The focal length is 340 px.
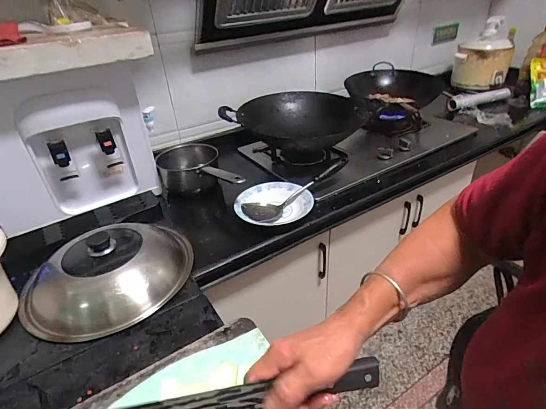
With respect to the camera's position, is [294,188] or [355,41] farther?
[355,41]

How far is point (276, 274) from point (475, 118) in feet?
3.15

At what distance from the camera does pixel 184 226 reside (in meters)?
0.95

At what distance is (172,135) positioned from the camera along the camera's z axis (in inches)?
44.67

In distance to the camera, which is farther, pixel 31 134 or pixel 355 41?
pixel 355 41

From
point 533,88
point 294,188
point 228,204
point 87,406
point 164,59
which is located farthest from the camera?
point 533,88

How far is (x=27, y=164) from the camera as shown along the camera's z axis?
746 mm

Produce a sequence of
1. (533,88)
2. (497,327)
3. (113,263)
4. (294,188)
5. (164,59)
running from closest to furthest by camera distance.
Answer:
(497,327), (113,263), (294,188), (164,59), (533,88)

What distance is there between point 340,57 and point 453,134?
0.53m

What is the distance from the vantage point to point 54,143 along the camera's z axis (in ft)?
2.40

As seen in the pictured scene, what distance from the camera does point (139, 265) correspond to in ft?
2.21

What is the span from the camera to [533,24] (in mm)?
1567

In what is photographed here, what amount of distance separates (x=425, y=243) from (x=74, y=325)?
583 millimetres

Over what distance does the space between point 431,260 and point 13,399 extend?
608 mm

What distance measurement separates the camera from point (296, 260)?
0.90 meters

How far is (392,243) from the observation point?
3.626 ft

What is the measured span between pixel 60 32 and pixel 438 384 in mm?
1548

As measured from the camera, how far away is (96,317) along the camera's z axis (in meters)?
0.60

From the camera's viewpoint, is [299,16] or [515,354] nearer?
[515,354]

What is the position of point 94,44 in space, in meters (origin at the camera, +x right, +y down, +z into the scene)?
(-0.346, -0.312, 0.656)

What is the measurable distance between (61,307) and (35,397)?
15.5 cm

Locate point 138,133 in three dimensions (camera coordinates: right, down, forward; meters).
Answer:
(-0.350, -0.186, 0.879)

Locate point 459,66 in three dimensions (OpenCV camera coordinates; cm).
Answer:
(83.2, -61.8, 150.6)
